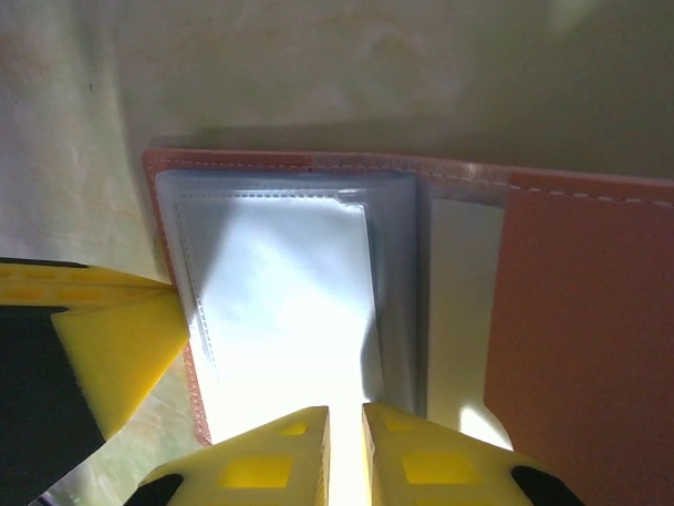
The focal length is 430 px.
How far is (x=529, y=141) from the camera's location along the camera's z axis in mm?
70

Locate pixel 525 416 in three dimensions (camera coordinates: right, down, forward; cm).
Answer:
(3.6, 3.2, 8.2)

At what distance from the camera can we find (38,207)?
0.18m

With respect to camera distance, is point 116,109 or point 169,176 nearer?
point 169,176

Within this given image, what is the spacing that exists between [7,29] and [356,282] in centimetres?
15.1

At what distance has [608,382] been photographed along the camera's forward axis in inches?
2.80

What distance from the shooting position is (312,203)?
0.08 metres

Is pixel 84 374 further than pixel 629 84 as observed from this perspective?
Yes

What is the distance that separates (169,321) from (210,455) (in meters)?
0.06

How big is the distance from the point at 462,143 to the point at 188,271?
0.07 metres

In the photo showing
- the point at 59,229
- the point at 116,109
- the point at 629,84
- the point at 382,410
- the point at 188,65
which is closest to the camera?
the point at 629,84

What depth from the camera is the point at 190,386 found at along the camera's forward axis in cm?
15.6

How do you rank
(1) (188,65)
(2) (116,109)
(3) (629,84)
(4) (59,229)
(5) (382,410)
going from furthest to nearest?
1. (4) (59,229)
2. (2) (116,109)
3. (1) (188,65)
4. (5) (382,410)
5. (3) (629,84)

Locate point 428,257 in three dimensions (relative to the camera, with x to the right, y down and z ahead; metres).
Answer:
(0.018, 0.001, 0.086)

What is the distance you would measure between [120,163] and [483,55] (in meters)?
0.11

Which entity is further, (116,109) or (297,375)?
(116,109)

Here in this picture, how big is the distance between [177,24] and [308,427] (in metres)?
0.10

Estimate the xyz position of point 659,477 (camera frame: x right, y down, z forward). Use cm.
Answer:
(5.5, 3.8, 7.2)

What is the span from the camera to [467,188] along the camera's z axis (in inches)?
3.06

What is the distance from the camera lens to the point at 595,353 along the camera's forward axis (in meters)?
0.07

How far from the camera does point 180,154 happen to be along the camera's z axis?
116 mm

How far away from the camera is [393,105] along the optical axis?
8.1 centimetres

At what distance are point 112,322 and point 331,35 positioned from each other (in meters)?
0.08
